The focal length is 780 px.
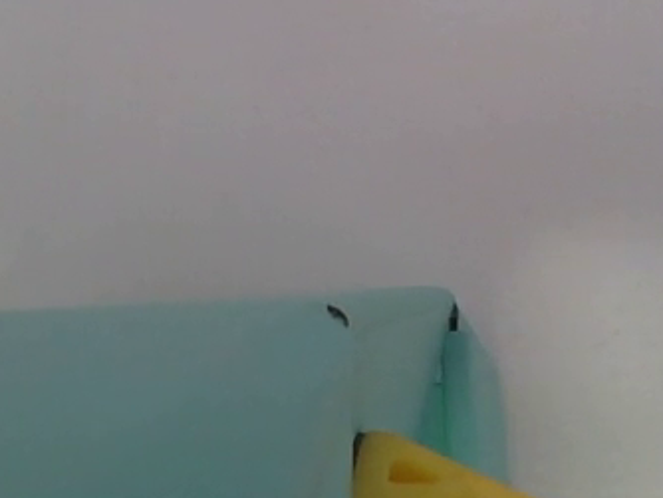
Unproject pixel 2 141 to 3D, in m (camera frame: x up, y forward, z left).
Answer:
(0.034, 0.246, 0.105)

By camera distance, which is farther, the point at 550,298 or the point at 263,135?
the point at 263,135

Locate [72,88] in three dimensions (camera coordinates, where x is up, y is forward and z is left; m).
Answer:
(0.051, 0.243, 0.082)

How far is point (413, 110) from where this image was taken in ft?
0.71

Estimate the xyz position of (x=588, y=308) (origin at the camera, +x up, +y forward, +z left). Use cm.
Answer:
(-1.5, 19.8, -6.5)

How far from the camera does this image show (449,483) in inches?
3.17

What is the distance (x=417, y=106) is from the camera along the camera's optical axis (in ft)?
0.71

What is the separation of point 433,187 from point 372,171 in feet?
0.06

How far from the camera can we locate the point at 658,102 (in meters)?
0.20

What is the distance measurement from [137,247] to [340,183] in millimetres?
63

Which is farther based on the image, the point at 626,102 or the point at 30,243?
the point at 30,243

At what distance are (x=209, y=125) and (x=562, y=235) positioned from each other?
106 millimetres

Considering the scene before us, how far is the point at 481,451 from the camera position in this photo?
0.652 feet

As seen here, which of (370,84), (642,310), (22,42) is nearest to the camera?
(642,310)

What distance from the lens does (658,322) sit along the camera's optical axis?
0.19 m

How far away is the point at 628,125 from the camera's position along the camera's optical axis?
202 mm

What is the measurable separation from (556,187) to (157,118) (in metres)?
0.12

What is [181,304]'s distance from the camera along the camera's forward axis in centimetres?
22.0

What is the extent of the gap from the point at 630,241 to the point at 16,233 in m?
0.18

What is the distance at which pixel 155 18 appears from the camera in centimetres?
24.0

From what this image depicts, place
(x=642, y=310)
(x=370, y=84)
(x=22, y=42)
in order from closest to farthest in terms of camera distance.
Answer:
(x=642, y=310) < (x=370, y=84) < (x=22, y=42)

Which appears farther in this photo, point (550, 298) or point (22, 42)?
point (22, 42)

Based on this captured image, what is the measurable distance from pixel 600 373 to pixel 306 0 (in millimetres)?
134
